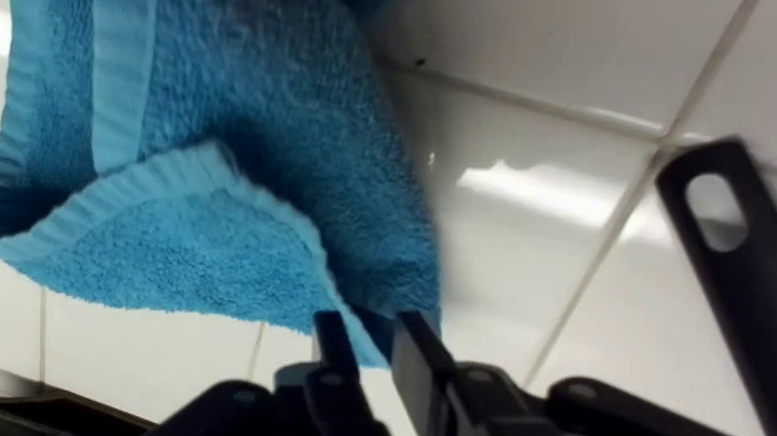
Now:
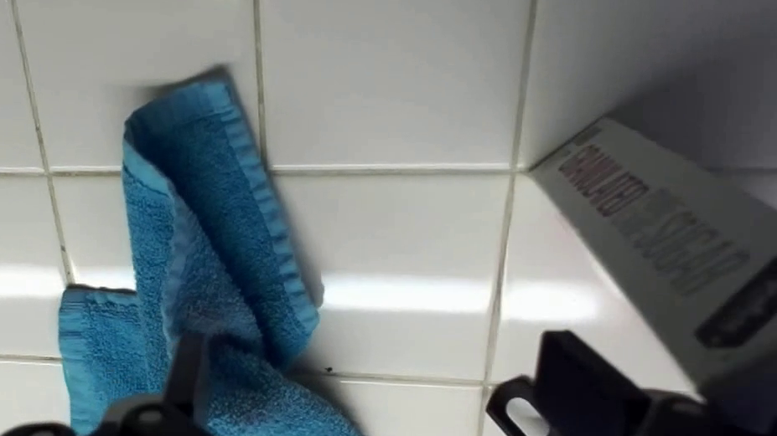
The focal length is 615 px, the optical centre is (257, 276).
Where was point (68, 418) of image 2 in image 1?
[3, 81]
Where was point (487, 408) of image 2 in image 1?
[656, 179]
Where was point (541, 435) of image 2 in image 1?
[730, 244]
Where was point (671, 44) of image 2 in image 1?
out of view
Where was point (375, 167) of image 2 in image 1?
out of view
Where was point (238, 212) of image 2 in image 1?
out of view
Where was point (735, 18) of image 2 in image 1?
out of view
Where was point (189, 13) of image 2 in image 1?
out of view
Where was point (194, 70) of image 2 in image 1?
out of view
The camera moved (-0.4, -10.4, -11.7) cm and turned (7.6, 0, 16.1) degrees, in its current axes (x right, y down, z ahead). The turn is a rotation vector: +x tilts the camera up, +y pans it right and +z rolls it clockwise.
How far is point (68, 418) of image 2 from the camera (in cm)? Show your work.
Same point in image 1: (3, 81)
Lens distortion: small
Without the rotation = (3, 81) rotated by (-7.6, 0, -16.1) degrees = (-23, 242)
Parallax in y = 242 - 418 = -176 px
Pixels from centre = 242 - 276 = -34 px
Depth = (focal length * move down - pixels from centre * move ahead) / parallax = (615 * (-10.4) - (-34) * (-11.7)) / (-176) = (-6396 - 397.8) / (-176) = -6793.8 / (-176) = 38.6 cm
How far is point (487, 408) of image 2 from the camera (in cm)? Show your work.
Same point in image 1: (656, 179)
Lens distortion: small
Without the rotation = (656, 179) rotated by (-7.6, 0, -16.1) degrees = (616, 156)
Parallax in y = 156 - 408 = -252 px
Pixels from centre = 156 - 276 = -120 px
Depth = (focal length * move down - pixels from centre * move ahead) / parallax = (615 * (-10.4) - (-120) * (-11.7)) / (-252) = (-6396 - 1404) / (-252) = -7800 / (-252) = 31.0 cm
